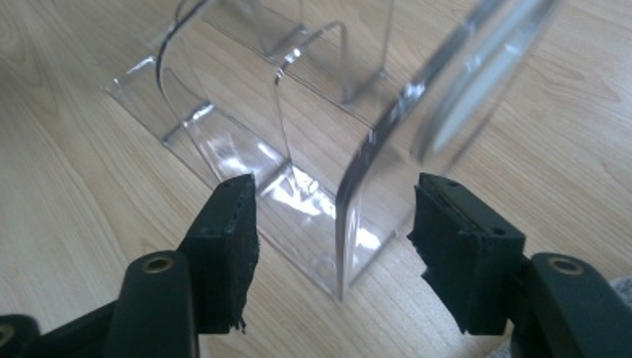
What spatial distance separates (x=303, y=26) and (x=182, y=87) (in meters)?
0.11

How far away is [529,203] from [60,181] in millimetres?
301

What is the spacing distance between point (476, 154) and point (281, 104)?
13.4 cm

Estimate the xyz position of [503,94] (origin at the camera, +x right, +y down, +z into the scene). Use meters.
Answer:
(0.127, -0.057, 0.241)

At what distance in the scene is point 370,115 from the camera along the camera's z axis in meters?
0.24

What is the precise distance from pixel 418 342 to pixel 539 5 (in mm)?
269

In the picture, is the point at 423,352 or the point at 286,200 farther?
the point at 286,200

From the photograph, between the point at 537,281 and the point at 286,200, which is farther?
the point at 286,200

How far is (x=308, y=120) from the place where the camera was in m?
0.24

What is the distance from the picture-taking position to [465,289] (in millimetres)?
75

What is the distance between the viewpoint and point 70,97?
27.0 centimetres

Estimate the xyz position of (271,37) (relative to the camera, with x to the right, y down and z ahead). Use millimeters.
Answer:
(-36, -114, 282)

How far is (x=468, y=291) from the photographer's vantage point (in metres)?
0.07

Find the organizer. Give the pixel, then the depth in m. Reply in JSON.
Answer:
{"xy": [311, 133], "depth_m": 0.237}

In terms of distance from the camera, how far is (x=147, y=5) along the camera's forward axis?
1.033 ft

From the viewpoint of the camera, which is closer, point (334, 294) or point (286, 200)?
point (334, 294)

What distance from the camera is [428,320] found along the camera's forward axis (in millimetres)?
180

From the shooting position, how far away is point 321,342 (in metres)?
0.18
